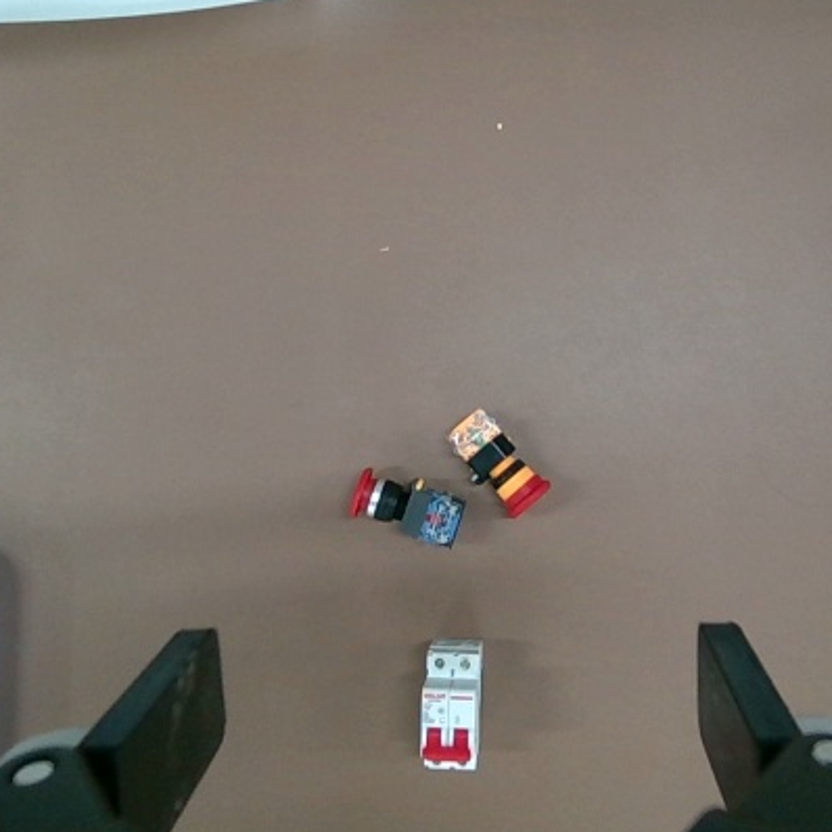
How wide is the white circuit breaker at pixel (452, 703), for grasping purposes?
approximately 0.038 metres

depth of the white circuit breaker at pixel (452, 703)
approximately 0.524 metres

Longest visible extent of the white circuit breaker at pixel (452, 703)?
approximately 0.080 metres

